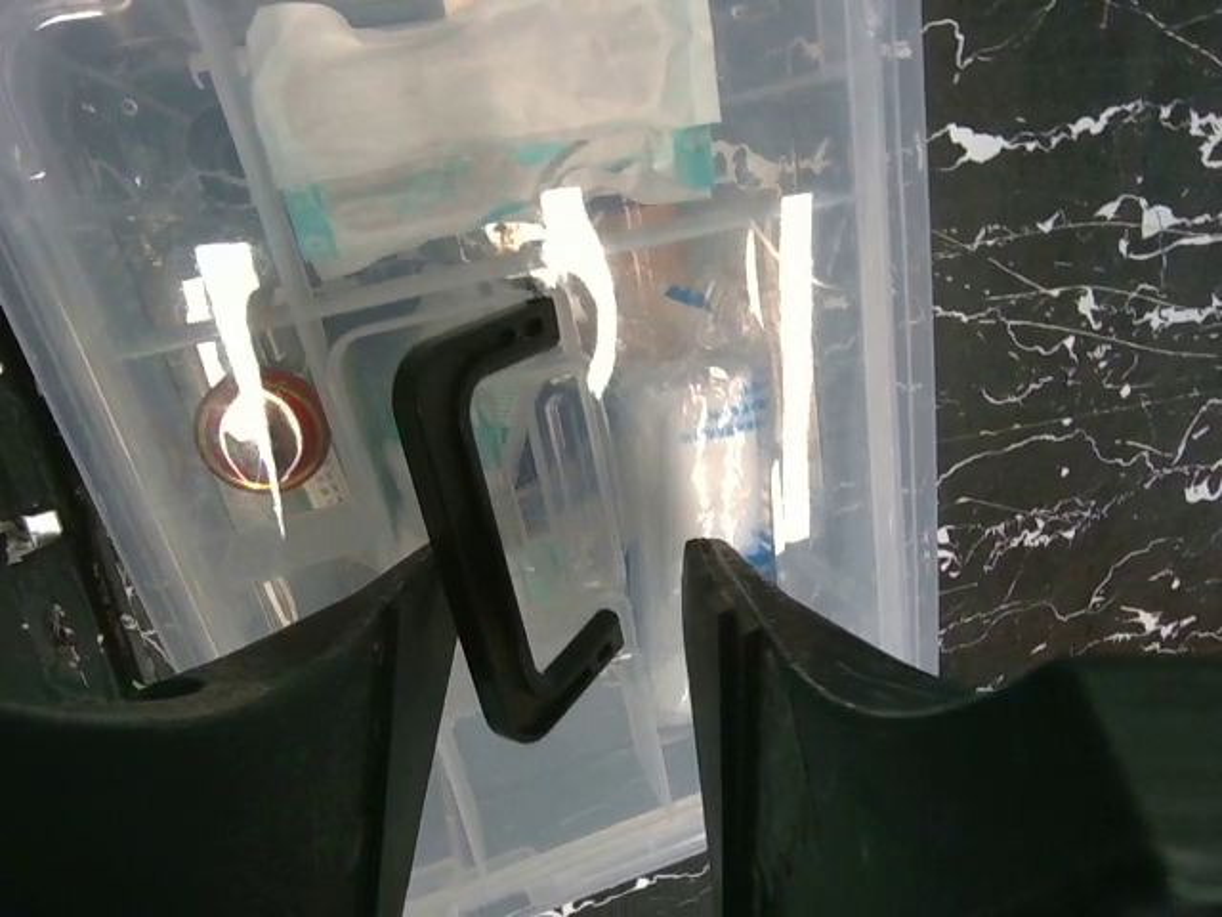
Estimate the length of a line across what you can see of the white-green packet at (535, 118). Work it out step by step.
True size ≈ 8.4 cm
Edges: (265, 145), (719, 101)
Apparent size = √((719 - 265)² + (145 - 101)²) = 456 px
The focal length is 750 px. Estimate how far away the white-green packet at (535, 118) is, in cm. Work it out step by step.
Depth = focal length × true size / apparent size = 750 × 8.4 / 456 = 13.8 cm
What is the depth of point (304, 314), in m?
0.135
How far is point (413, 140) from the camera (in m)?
0.139
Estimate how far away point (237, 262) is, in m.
0.131
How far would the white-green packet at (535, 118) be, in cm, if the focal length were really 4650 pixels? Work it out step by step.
Depth = focal length × true size / apparent size = 4650 × 8.4 / 456 = 85.7 cm
